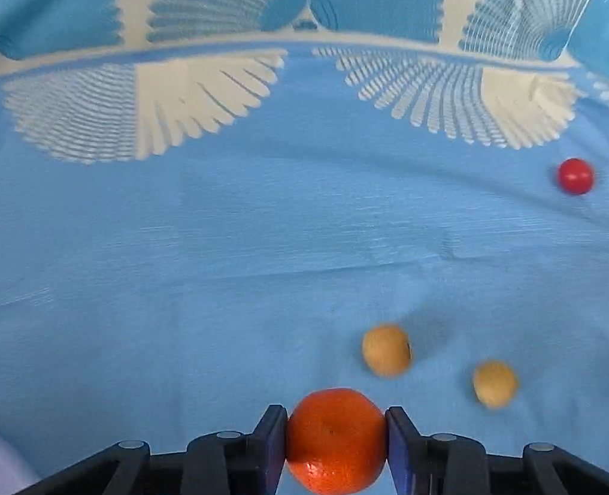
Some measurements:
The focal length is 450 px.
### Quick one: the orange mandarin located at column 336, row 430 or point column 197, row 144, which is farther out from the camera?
Point column 197, row 144.

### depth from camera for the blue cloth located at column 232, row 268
25.5 centimetres.

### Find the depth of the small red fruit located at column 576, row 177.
29.9 centimetres.

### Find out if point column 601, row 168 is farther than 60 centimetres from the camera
Nope.

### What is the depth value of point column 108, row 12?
31.8 centimetres.

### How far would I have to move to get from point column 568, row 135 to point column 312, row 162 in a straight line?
24.2 centimetres.

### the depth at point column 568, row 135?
34.9 centimetres.

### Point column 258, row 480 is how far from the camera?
9.6 centimetres.

